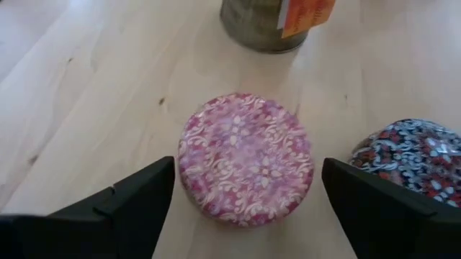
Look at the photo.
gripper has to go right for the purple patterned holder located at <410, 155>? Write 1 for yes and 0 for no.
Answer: 1
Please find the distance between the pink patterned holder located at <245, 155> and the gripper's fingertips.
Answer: Approximately 1.1 centimetres.
